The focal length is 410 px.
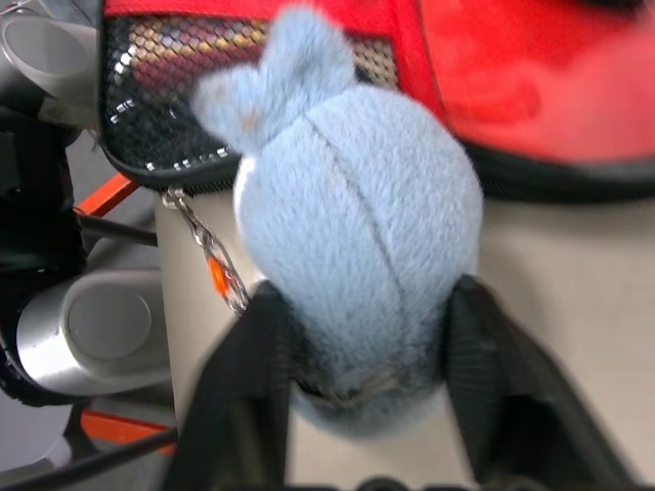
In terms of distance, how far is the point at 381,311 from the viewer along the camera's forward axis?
3.00 inches

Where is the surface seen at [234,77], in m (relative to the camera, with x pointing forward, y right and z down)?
(0.079, -0.017, -0.033)

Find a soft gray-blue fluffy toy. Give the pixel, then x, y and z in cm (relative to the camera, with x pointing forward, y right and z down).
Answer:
[347,235], at (7.4, 0.5, -0.2)

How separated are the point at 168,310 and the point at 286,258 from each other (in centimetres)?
9.9

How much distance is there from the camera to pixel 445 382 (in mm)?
86

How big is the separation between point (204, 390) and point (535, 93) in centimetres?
15.1

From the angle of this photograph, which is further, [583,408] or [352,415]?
[352,415]

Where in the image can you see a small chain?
(211, 257)

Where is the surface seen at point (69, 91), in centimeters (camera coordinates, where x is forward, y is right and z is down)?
(27.2, -17.3, -10.6)

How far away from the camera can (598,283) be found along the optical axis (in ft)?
0.483

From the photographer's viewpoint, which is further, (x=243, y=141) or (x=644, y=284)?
(x=644, y=284)

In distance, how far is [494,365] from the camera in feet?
0.218

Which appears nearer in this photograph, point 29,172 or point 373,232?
point 373,232

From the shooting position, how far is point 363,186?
0.244 feet

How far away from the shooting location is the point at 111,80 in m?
0.159

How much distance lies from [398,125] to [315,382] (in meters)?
0.056

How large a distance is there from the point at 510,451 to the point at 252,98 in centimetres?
7.9

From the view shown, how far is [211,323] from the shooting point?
0.156 meters

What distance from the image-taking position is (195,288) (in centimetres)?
15.8
